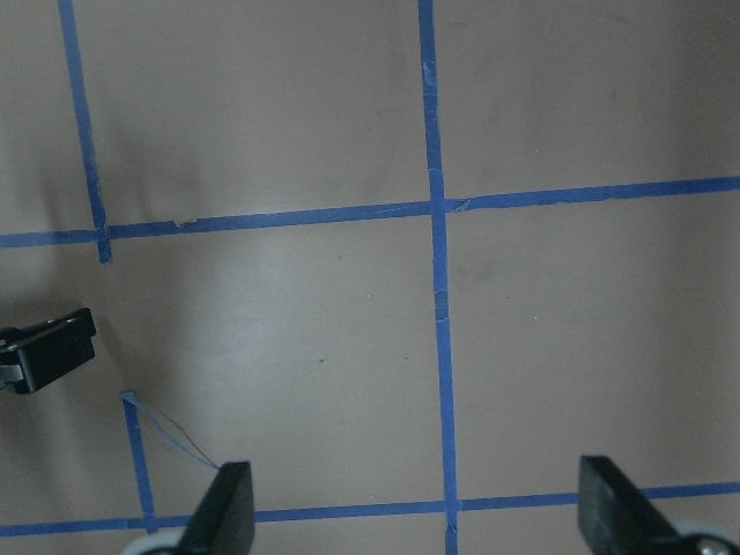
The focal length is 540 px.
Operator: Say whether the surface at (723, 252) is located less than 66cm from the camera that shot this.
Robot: yep
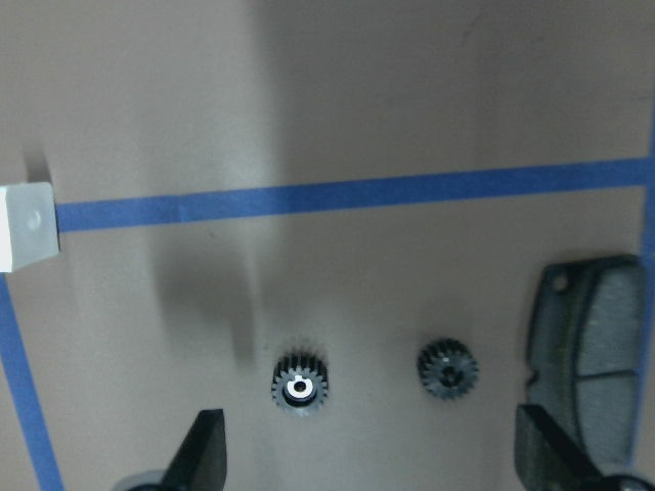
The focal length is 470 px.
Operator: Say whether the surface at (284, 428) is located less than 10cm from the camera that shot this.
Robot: nope
